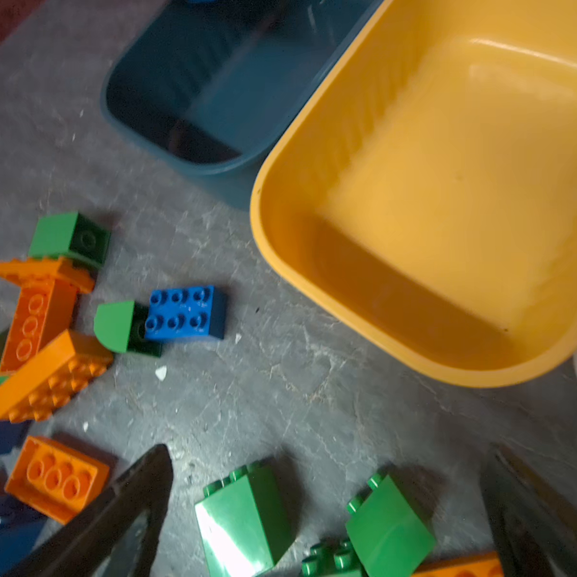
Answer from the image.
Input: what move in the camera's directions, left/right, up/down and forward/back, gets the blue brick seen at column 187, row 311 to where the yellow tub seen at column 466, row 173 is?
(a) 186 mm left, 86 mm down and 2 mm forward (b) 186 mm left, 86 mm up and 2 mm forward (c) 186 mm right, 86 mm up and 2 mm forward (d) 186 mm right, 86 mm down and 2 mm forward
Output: (c) 186 mm right, 86 mm up and 2 mm forward
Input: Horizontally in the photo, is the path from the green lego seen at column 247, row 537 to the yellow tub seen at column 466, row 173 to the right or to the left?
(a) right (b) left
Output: (a) right
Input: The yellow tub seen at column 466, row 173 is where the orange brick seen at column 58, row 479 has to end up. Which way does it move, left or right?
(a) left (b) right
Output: (b) right
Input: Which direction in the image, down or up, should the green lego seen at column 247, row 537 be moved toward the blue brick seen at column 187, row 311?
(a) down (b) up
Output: (b) up
